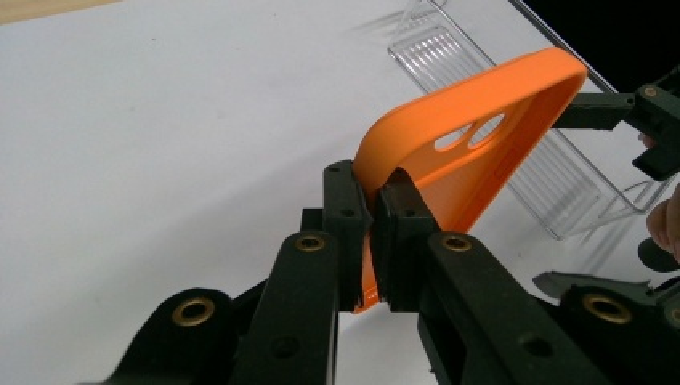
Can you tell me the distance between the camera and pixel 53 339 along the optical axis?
0.634 feet

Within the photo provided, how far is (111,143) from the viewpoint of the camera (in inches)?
9.76

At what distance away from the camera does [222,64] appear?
30.1 centimetres

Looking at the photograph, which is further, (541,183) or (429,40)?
(429,40)

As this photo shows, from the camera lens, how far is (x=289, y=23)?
0.343m

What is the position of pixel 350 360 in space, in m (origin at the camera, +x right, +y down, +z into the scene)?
(0.007, 0.110, 0.228)

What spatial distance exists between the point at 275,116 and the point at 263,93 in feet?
0.081

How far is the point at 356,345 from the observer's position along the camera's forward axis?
23.2 centimetres

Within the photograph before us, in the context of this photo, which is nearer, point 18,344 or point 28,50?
point 18,344

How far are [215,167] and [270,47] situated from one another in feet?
0.444

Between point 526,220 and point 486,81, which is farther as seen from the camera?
point 526,220

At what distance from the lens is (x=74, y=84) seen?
0.259 meters

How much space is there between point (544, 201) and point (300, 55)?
26.9 cm

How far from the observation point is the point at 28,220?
21.4cm

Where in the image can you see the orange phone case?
(473, 153)

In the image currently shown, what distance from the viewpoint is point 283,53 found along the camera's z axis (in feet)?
1.064

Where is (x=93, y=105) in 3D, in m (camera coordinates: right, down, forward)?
(-0.183, -0.065, 0.257)

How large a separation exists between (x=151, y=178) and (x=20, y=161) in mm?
80
